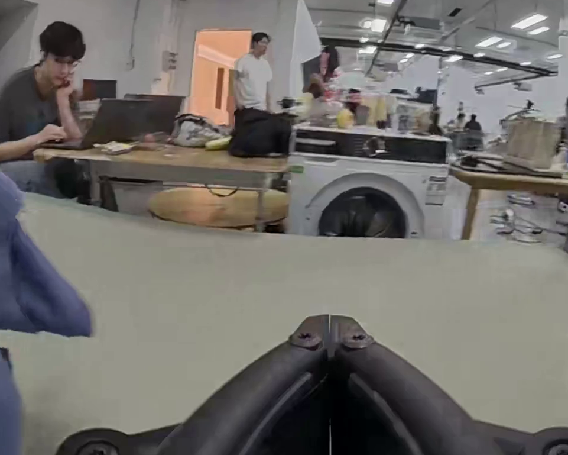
- How do the point at column 42, row 72 and the point at column 204, row 62 compare, which is closer to the camera?
= point at column 42, row 72
- How do the point at column 276, row 298 and the point at column 560, row 385 compare, which is closer to the camera?
= point at column 560, row 385
- How do the point at column 249, row 13 and the point at column 466, row 6 compare, which is closer to the camera?
= point at column 249, row 13
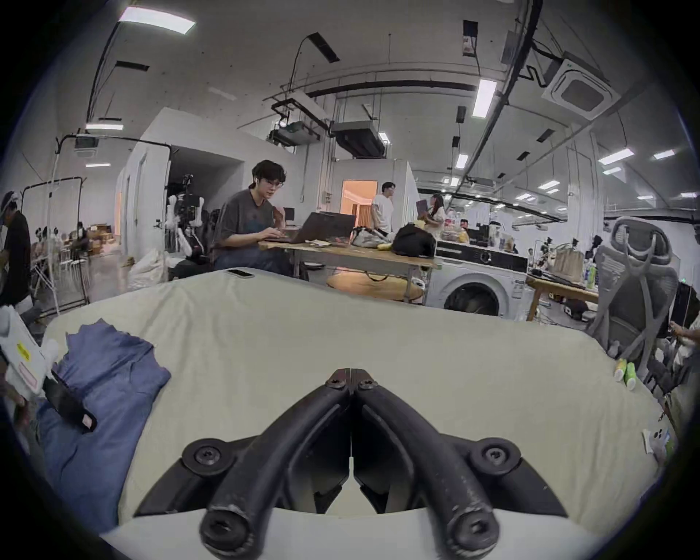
- How do the point at column 311, row 257 and the point at column 437, row 123 compare, which is closer to the camera?
= point at column 311, row 257
- How do the point at column 494, row 296 and the point at column 340, row 133 compare, which is closer to the camera?
= point at column 494, row 296
- How do the point at column 186, row 268 and the point at column 467, row 405 compare, which is closer to the camera?
= point at column 467, row 405
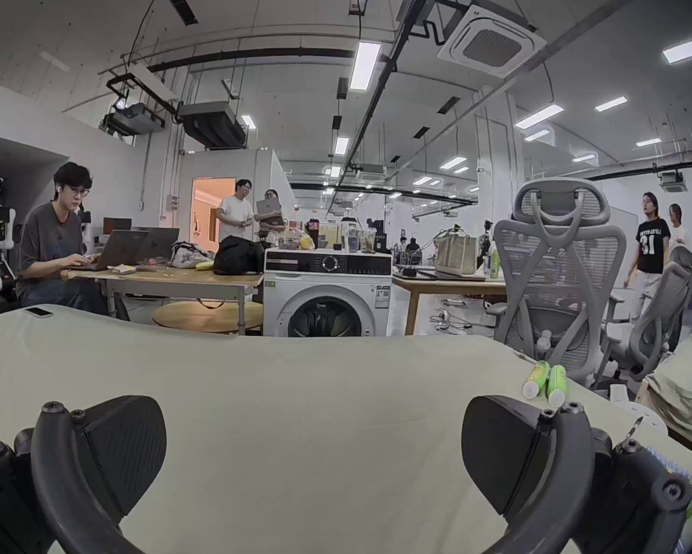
- How do the point at column 475, row 315 and the point at column 316, row 283 compare, which is closer to the camera?
= point at column 316, row 283
- How do the point at column 498, row 267 and the point at column 329, row 414 compare, which is closer to the camera?
= point at column 329, row 414
- How do the point at column 359, row 78 and the point at column 191, row 308 compare, which is closer to the camera?
= point at column 191, row 308
